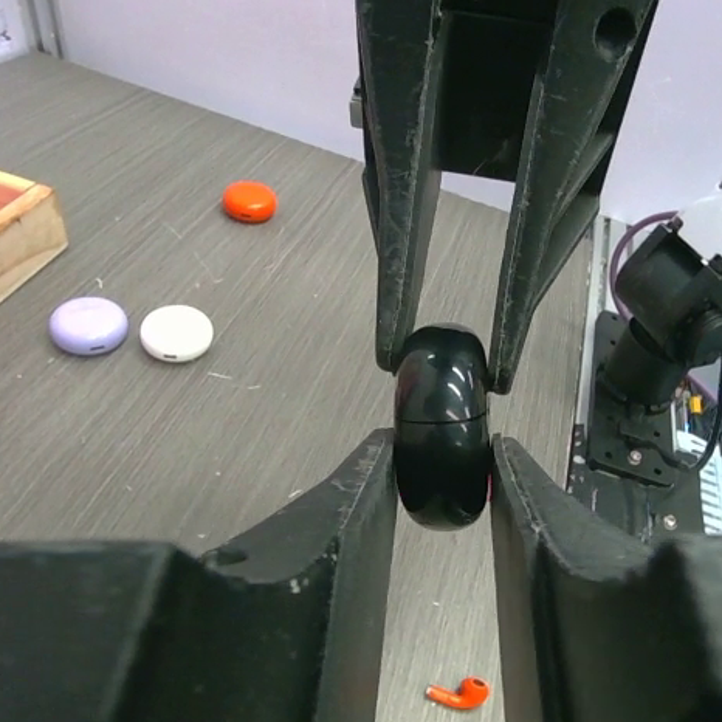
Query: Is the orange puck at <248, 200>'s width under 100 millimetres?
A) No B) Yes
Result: B
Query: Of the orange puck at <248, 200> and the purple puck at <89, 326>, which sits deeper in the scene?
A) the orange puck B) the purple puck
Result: A
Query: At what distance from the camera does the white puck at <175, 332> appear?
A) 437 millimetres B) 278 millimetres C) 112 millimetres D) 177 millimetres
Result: A
